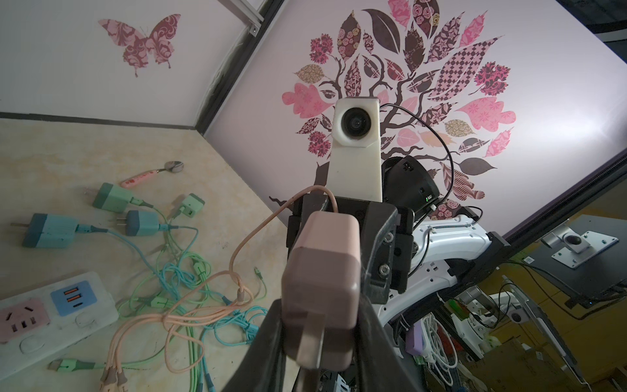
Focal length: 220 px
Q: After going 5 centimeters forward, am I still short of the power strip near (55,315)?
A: yes
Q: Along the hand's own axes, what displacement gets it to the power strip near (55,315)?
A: 30.9 centimeters to the left; 15.5 centimeters down; 10.6 centimeters forward
